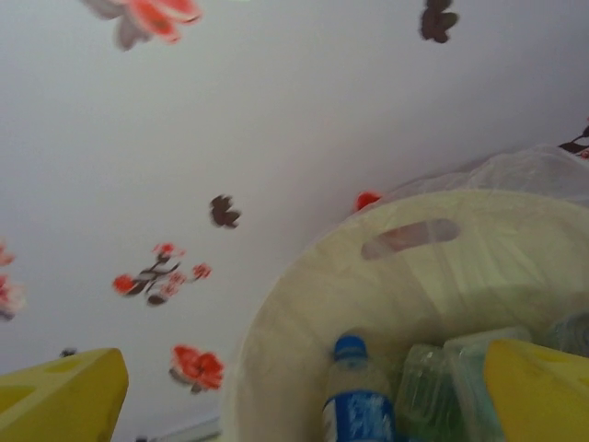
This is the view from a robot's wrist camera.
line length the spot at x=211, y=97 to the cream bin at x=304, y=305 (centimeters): 20
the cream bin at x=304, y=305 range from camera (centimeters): 32
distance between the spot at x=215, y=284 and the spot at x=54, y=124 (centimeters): 24
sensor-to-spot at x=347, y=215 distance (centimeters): 40
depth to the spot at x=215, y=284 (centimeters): 44
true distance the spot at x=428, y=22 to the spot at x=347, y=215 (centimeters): 20
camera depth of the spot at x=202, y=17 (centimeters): 29
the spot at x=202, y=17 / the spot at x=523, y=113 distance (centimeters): 31
